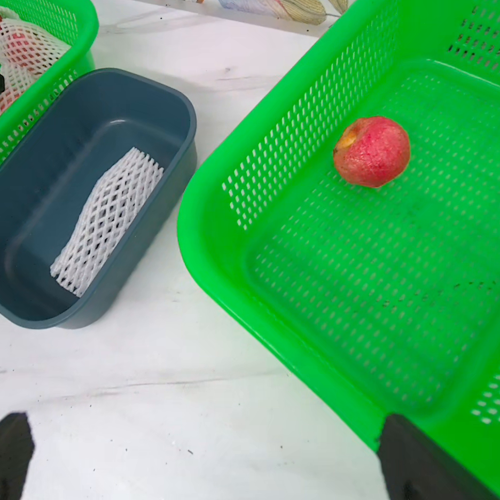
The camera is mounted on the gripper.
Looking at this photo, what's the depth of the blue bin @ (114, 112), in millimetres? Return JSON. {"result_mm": 422}
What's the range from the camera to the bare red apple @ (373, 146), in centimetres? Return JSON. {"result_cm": 29.7}
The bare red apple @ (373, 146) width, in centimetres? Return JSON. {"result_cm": 5.8}
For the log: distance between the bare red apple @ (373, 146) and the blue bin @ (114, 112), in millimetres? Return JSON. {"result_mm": 284}
